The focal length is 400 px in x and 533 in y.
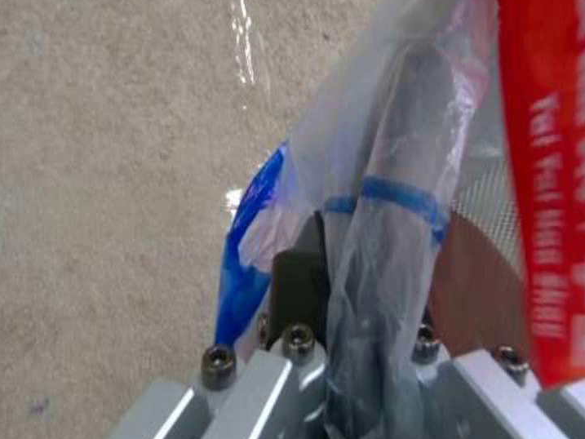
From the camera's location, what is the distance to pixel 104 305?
36.9 centimetres

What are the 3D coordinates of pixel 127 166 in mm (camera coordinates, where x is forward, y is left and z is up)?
(408, 167, 40)

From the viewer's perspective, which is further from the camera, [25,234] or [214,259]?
[214,259]

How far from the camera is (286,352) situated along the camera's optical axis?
0.307 feet

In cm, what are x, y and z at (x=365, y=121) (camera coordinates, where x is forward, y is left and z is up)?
(10.8, -2.0, 2.0)

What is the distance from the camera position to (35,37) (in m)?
0.40

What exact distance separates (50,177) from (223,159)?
0.17m

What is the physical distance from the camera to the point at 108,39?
430 mm

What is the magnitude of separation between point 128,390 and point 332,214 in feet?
1.04

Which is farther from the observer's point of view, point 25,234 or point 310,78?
point 310,78

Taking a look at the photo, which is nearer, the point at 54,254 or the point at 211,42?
the point at 54,254

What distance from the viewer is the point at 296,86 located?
0.53 m

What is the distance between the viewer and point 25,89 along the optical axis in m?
0.38

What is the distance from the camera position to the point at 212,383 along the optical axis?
0.290ft

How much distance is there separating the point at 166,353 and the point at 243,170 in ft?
0.58

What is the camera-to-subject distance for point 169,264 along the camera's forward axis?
15.90 inches

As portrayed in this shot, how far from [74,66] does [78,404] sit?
0.813ft

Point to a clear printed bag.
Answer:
(397, 197)
